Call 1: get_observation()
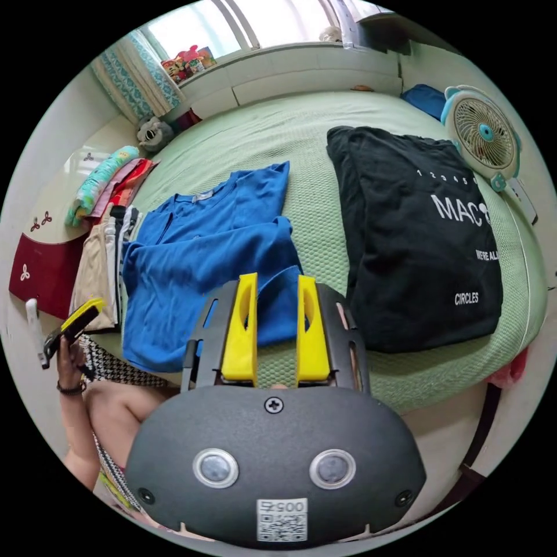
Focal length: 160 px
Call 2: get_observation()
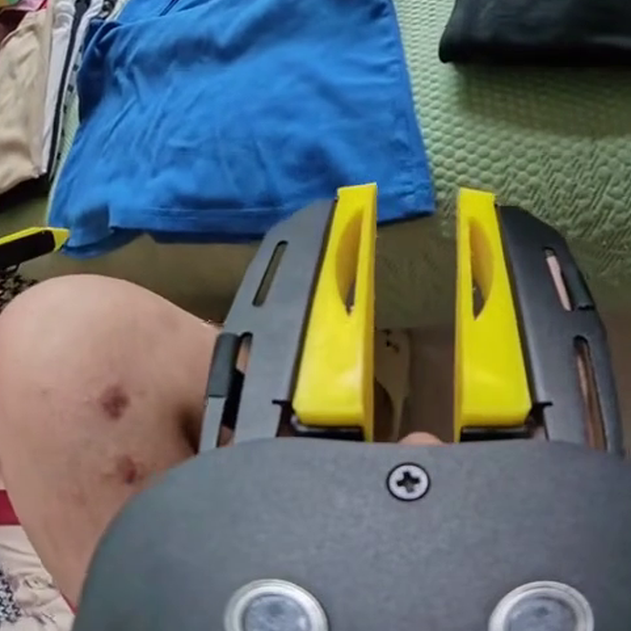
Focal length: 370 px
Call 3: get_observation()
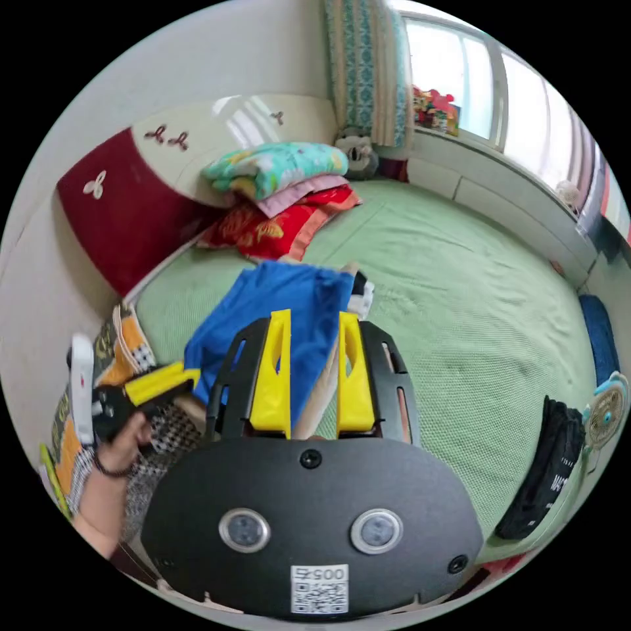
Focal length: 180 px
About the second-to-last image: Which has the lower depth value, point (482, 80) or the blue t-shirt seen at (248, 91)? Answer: Point (482, 80)
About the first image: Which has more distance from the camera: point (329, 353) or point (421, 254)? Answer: Point (421, 254)
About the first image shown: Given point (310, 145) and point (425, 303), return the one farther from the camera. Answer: Point (310, 145)
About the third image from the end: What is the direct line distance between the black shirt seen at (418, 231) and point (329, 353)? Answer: ~6.6 inches
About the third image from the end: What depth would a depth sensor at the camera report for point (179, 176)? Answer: ~17.2 inches
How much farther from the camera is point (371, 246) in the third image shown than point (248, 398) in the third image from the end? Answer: 21.2 inches
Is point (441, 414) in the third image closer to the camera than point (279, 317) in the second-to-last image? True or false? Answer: False
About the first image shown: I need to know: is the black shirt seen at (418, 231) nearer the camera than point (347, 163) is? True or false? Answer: True
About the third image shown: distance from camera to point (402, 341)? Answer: ~15.0 inches
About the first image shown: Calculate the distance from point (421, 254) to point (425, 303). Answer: ~1.9 inches
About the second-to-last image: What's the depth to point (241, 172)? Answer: ~10.0 inches
